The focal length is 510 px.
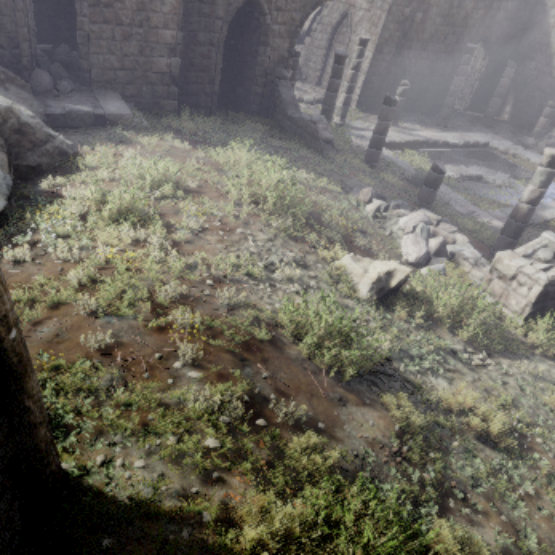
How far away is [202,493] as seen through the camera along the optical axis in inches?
179

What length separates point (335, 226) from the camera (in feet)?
41.7

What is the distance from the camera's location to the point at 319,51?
115ft

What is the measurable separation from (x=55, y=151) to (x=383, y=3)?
904 inches

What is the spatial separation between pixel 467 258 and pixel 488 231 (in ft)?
17.1

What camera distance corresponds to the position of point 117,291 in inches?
289

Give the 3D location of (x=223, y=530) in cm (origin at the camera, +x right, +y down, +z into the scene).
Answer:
(-45, 212, 401)

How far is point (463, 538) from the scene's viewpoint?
5501 millimetres

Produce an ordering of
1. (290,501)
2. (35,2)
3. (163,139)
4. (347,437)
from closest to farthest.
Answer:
1. (290,501)
2. (347,437)
3. (163,139)
4. (35,2)

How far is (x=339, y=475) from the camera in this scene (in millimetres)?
5494

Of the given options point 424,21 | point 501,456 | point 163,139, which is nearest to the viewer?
point 501,456

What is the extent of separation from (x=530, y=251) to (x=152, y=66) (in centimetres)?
1290

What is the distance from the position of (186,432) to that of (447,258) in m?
11.0

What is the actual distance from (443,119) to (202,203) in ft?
78.9

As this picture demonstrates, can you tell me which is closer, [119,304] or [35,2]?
[119,304]

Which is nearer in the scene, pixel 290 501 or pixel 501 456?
pixel 290 501

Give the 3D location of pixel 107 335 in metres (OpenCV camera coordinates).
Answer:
(-2.15, 0.72, 6.23)

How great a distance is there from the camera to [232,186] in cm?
1265

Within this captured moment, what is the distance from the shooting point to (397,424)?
7034 mm

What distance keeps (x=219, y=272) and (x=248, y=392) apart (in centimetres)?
289

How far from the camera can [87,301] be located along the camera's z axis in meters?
6.86

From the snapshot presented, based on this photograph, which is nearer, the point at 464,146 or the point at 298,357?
the point at 298,357

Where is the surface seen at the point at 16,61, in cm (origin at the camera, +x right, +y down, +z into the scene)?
(-808, -658, 1610)
